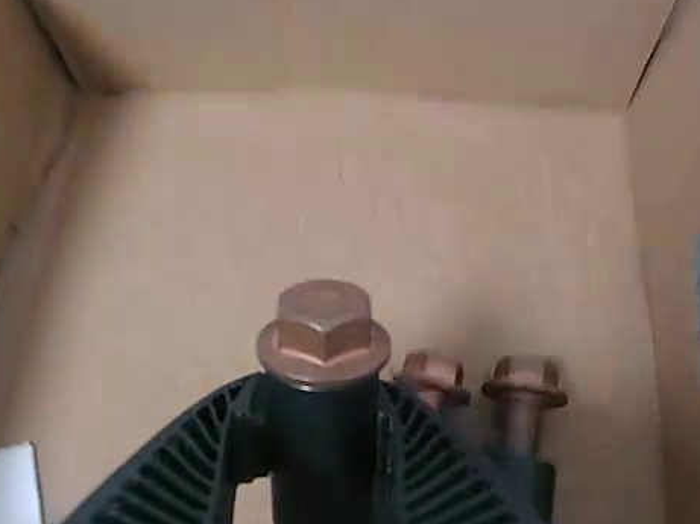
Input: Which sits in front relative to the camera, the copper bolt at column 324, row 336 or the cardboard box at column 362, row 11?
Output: The copper bolt
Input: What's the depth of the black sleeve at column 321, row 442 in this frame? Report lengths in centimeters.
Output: 11.3 cm
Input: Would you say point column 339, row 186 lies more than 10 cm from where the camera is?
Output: Yes
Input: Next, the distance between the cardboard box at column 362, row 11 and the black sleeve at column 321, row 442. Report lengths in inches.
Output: 5.8 in
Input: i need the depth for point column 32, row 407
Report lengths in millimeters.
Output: 190 mm
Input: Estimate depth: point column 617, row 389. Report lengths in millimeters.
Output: 187 mm
